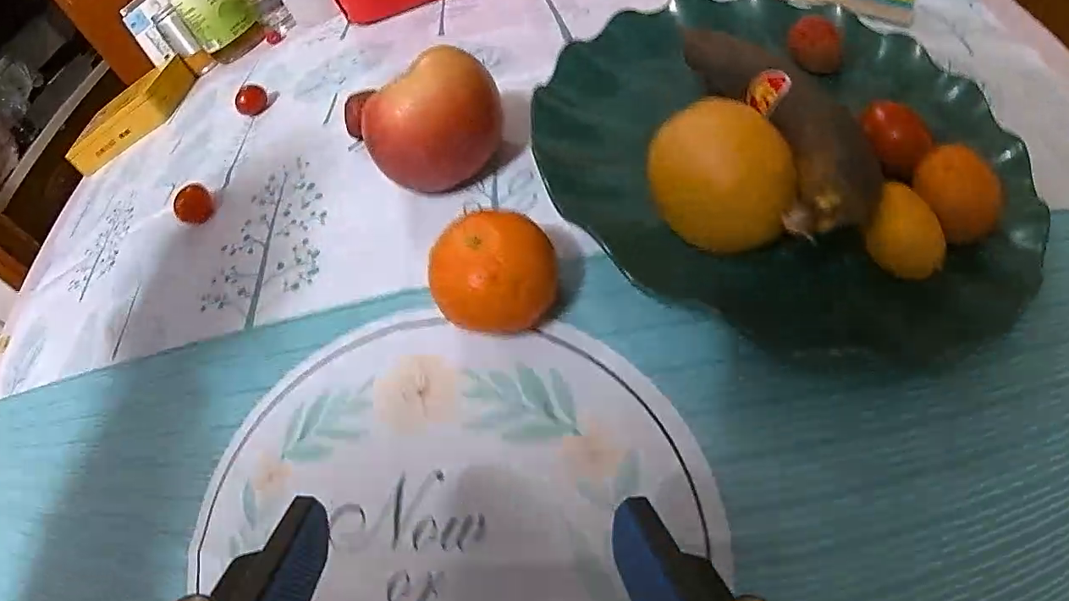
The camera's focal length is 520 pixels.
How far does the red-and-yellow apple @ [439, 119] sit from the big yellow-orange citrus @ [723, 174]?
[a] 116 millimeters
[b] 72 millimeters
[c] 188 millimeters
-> a
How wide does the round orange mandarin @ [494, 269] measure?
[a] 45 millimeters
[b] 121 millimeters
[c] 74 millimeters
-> a
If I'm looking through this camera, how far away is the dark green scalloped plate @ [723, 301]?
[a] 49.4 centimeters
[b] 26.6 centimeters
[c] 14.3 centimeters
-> c
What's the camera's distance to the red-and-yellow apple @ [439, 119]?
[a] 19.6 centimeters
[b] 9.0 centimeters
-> a
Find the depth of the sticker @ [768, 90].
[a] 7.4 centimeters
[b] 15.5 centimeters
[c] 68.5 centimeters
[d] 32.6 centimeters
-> b
